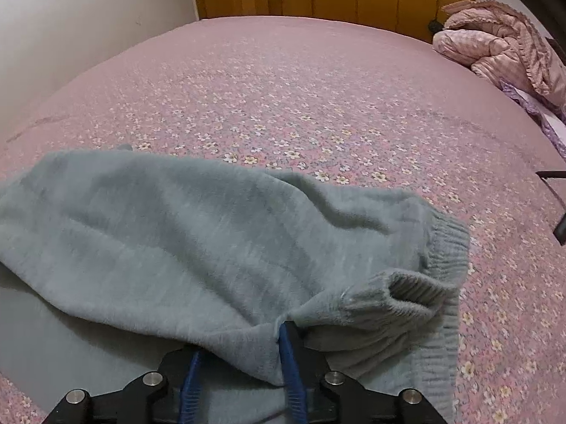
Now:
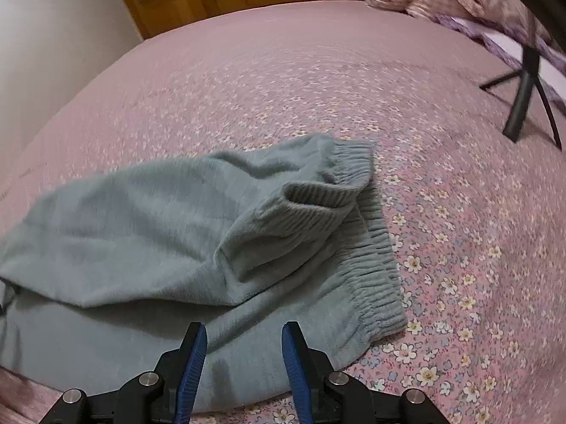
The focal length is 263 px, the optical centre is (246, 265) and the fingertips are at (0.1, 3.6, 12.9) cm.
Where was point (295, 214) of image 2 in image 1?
[394, 314]
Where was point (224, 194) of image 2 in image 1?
[296, 241]
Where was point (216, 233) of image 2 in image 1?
[275, 288]
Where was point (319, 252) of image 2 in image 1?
[391, 346]
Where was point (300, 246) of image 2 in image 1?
[379, 341]
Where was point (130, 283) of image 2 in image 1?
[144, 312]
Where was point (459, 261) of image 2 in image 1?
[503, 372]
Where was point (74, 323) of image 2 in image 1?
[55, 329]
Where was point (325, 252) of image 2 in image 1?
[397, 346]
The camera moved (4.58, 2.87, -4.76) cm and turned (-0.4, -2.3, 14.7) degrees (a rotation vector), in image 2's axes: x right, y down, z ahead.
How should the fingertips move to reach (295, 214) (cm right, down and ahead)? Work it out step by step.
Same point in image 1: (394, 314)
Lens distortion: too large to triangulate
Depth by eye ≈ 14.1 cm
Right of the camera = (x − centre x) × depth / focal length = (295 − 246) × 14.1 / 263 = 2.6 cm
Down from the camera = (y − centre y) × depth / focal length = (214 − 265) × 14.1 / 263 = -2.7 cm
Offset = (right, down, depth) − fingertips = (2.6, -2.7, 14.1) − (0.1, 3.6, 12.9) = (2.5, -6.3, 1.2) cm
Would closing now pinch that exact spot? no
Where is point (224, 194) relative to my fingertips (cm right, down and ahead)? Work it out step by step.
Same point in image 1: (296, 241)
Lens distortion: small
With the camera's turn undone = (296, 241) rotated by (0.4, 2.3, -14.7) degrees = (299, 226)
Shift in x = 299 − 224 = 75 px
Pixels from centre = 299 − 246 = 53 px
Depth = (focal length × move right − pixels from centre × move ahead) / shift = (263 × 4.58 − 53 × (-4.76)) / 75 = (1204.54 − (-252.28)) / 75 = 1456.82 / 75 = 19.4 cm
Right of the camera ≈ -1.6 cm
Down from the camera ≈ -5.4 cm
Offset = (right, down, depth) − fingertips = (-1.6, -5.4, 19.4) − (0.1, 3.6, 12.9) = (-1.7, -9.0, 6.5) cm
Would closing now pinch that exact spot? no
